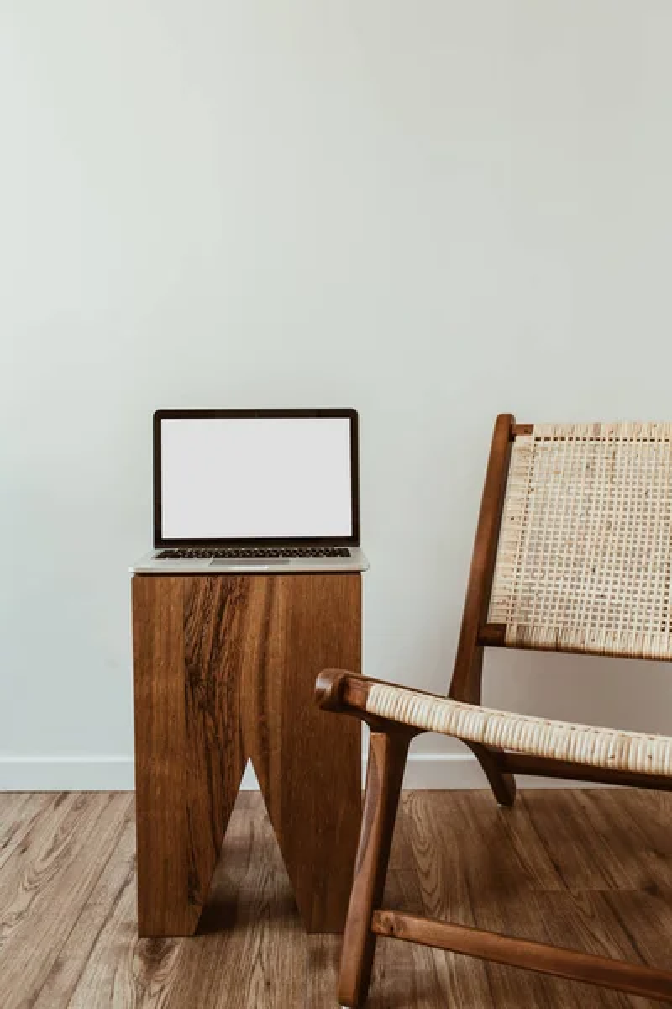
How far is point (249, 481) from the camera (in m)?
1.640
